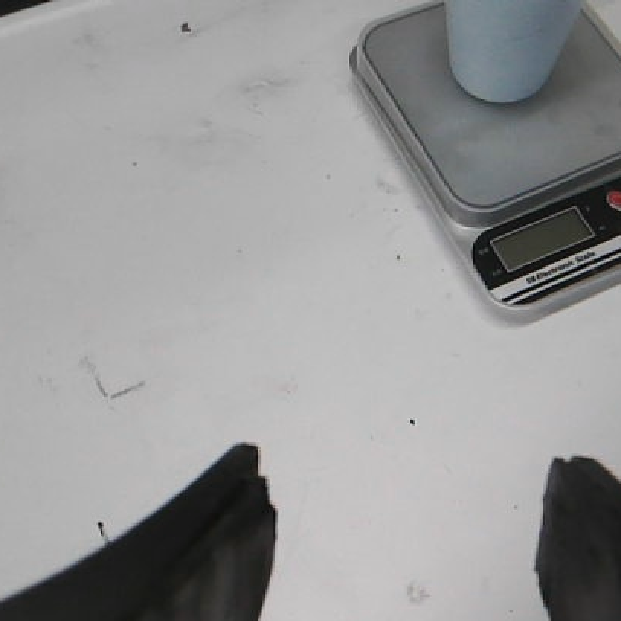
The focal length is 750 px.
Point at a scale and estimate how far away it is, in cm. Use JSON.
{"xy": [563, 191], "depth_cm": 40.7}
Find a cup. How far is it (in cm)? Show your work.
Position in the image: (505, 45)
Endpoints: (449, 51), (560, 51)
Size in pixels = 560 − 449 = 111 px
Real size ≈ 5.8 cm
Depth = focal length × real size ÷ size in pixels = 750 × 5.8 ÷ 111 = 39.2 cm
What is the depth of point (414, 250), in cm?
41.7
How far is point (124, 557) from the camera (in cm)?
8.3
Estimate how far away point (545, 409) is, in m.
0.380
